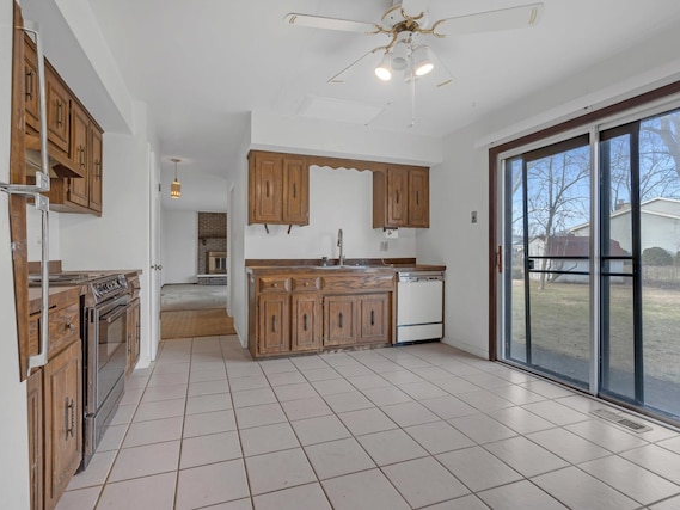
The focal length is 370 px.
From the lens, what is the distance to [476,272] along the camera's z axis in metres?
3.97

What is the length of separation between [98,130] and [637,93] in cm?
415

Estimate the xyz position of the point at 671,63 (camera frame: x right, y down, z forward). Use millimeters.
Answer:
(2004, -1159, 2254)

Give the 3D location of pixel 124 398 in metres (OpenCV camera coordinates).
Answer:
(-1.61, 1.07, 2.73)

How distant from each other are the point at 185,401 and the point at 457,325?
2.97 meters

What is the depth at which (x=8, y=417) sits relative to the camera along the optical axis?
1.01m

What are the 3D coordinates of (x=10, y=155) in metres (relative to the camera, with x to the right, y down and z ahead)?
(-0.94, -0.28, 1.03)

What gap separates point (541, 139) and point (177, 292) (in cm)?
877

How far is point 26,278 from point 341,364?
2862mm

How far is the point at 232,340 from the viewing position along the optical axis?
4536mm

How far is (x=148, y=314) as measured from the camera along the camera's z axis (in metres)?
3.53

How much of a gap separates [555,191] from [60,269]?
172 inches

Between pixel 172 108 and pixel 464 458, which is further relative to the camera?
pixel 172 108

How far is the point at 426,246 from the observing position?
4.82m

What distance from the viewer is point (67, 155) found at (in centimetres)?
252

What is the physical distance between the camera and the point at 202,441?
83.4 inches

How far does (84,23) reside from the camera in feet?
6.58

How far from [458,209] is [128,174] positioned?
344cm

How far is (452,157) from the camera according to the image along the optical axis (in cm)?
437

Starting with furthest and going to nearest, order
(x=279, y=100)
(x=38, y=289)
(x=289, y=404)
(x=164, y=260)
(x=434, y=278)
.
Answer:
(x=164, y=260)
(x=434, y=278)
(x=279, y=100)
(x=289, y=404)
(x=38, y=289)

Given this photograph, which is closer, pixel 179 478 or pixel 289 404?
pixel 179 478

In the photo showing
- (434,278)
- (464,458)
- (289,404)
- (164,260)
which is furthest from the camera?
(164,260)

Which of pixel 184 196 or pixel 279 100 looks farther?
pixel 184 196
